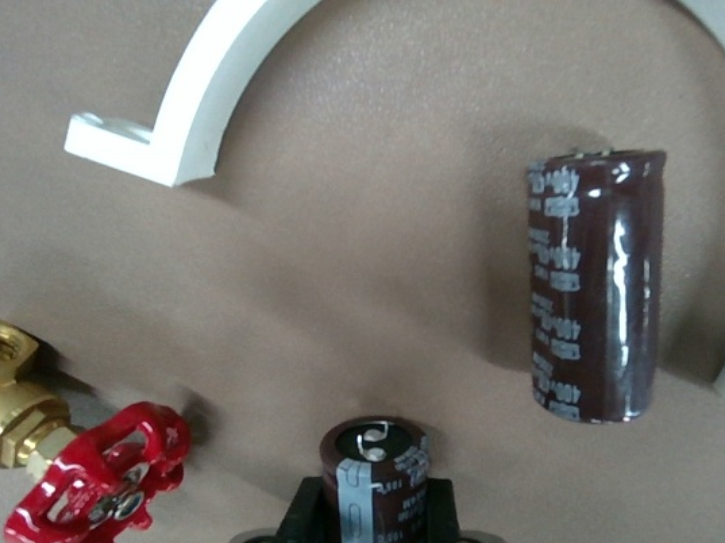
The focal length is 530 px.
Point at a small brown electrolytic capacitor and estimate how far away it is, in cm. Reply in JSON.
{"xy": [377, 520], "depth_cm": 13.9}
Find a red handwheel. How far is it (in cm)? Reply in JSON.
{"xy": [87, 486], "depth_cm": 12.2}
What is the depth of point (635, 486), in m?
0.162
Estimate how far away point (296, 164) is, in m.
0.136
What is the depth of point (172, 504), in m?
0.173
